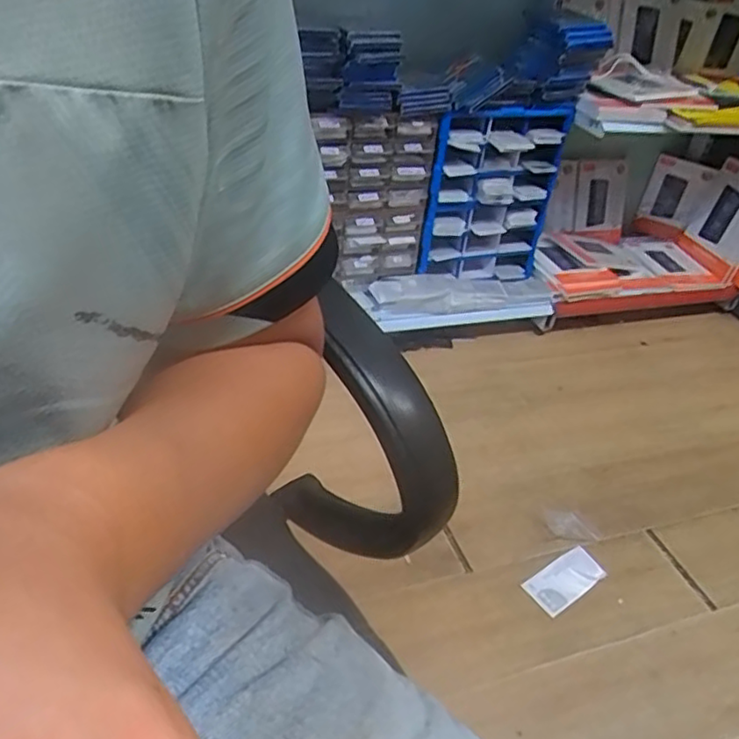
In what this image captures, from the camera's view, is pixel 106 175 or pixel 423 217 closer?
pixel 106 175

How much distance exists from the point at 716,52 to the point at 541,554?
2103 mm

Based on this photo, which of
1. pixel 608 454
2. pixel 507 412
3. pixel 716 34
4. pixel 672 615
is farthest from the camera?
pixel 716 34

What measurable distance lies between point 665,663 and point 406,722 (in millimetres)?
869

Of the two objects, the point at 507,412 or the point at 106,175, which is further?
the point at 507,412

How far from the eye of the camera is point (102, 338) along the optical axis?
0.226m

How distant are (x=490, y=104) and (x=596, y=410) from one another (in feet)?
2.598

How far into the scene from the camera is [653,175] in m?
2.309

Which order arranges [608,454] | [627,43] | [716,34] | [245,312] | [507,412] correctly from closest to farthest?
[245,312] < [608,454] < [507,412] < [627,43] < [716,34]

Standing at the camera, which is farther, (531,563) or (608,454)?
(608,454)

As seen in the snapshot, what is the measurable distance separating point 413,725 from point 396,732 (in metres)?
0.016

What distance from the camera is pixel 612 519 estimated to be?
127.5cm

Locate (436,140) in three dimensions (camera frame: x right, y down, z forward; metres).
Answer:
(0.162, -0.551, 1.555)

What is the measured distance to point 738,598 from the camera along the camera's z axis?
1144 millimetres

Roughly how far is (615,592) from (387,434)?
0.844 meters

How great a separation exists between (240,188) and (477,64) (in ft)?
4.778

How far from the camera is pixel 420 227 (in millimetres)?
1648

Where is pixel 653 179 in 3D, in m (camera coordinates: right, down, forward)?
(1.014, -0.679, 2.307)

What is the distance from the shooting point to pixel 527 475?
1.409 metres

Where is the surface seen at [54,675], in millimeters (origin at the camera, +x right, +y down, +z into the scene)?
(-48, 47, 99)

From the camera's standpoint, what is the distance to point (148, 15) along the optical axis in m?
0.195

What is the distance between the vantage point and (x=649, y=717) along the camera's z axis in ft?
3.228

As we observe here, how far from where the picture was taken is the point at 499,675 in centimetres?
101.7
